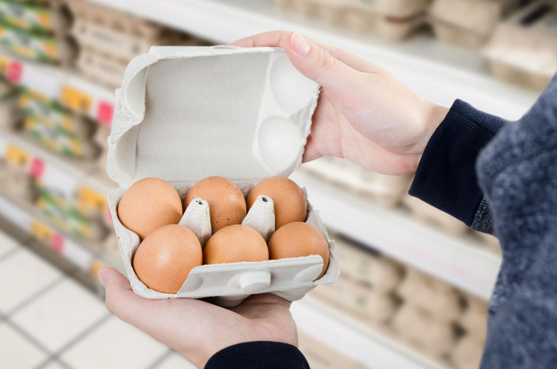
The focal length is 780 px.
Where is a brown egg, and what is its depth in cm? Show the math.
Position in the image: (167, 258)
Opposite edges: (143, 282), (192, 232)
Size in pixels = √((192 − 143)² + (282 − 232)²) = 70 px
Real size ≈ 4.6 cm
Distance = focal length × real size ÷ size in pixels = 780 × 4.6 ÷ 70 = 51.3 cm
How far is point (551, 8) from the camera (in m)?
0.645
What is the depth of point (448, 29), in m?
0.672
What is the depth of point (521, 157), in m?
0.356
